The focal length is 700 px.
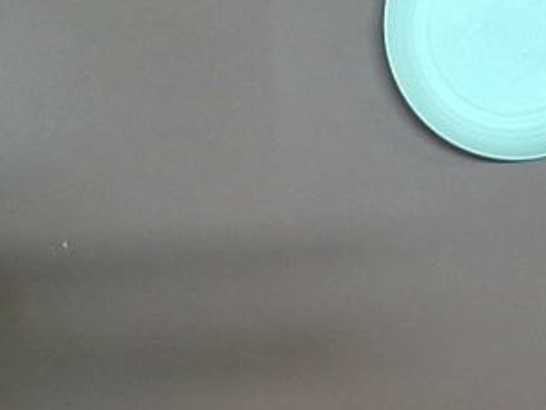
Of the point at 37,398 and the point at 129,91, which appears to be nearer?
the point at 129,91

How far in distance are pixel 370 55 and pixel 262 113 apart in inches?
4.25

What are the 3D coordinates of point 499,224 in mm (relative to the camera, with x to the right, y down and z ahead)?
(201, 17, 604)

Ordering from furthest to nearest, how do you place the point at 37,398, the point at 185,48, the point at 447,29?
1. the point at 37,398
2. the point at 185,48
3. the point at 447,29

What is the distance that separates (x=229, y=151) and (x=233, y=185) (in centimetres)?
3.1

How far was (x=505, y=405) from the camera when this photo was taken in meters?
0.620

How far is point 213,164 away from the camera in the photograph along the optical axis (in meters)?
0.647

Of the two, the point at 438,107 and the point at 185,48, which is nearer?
the point at 438,107

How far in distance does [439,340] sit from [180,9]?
0.373 meters

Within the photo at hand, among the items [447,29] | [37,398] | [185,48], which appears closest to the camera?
[447,29]

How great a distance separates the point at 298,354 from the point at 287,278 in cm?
7.3

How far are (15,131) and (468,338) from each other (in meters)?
0.453

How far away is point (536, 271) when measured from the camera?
602 millimetres

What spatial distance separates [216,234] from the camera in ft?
2.142

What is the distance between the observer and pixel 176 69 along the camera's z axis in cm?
64.3

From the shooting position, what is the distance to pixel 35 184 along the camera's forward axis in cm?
67.9

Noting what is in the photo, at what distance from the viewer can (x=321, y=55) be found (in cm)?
61.8

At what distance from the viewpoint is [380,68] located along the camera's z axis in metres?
0.609

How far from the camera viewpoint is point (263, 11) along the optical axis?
0.623 m

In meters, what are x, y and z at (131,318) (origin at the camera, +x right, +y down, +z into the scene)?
(-0.130, 0.107, 0.677)

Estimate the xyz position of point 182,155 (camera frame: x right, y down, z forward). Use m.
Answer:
(-0.079, -0.044, 0.651)

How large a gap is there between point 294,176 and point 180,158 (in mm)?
104

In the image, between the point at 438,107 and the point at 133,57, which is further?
the point at 133,57
